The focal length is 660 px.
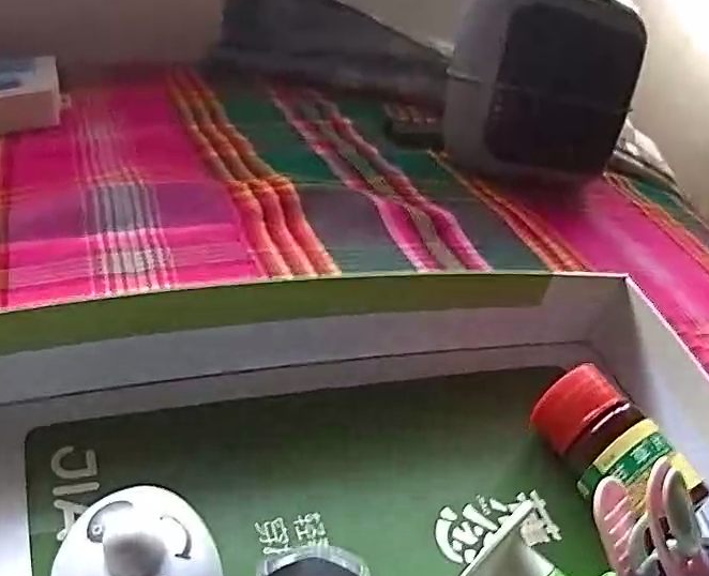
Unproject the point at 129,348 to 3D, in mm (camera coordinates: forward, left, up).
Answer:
(180, 64, -15)

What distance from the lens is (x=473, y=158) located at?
379 mm

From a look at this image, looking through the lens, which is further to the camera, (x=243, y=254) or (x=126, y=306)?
(x=243, y=254)

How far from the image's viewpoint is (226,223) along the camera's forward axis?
0.925ft

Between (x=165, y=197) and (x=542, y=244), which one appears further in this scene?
(x=542, y=244)

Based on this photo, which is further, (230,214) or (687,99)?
(687,99)

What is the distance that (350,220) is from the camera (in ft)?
1.006

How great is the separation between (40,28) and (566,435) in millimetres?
422

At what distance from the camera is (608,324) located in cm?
24.7

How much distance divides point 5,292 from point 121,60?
0.938 ft

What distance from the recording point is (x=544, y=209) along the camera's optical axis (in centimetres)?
37.7

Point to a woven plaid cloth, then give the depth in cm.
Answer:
(116,213), 27.4 cm

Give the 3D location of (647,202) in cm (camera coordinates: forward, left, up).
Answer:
(44.7, -21.0, 7.2)

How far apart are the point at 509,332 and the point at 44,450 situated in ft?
0.518

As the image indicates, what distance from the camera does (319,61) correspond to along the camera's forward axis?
46.8 centimetres

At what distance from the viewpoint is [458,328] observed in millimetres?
221

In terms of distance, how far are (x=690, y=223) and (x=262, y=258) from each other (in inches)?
13.13

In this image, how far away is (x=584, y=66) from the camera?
354mm
